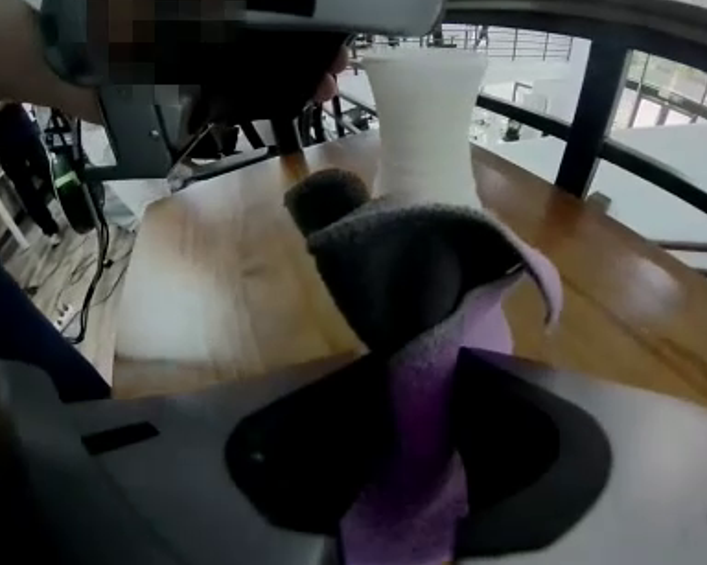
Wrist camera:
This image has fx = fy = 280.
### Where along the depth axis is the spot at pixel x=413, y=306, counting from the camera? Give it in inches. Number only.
3.9

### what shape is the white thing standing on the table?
like an hourglass, narrower in the middle

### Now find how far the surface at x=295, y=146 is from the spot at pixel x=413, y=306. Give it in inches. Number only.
20.2

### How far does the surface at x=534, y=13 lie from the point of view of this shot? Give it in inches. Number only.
9.2

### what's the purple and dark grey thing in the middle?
a piece of fabric, maybe a towel or rag

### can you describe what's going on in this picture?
a gripper is holding a piece of purple and dark grey fabric over a wooden table. a white object stands on the table behind it, and part of another device reaches in from the upper left. there are dark railings and a bright indoor space in the background.

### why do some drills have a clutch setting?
it limits the turning force so screws don't get overdriven or stripped.

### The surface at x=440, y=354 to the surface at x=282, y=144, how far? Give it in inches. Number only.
20.8

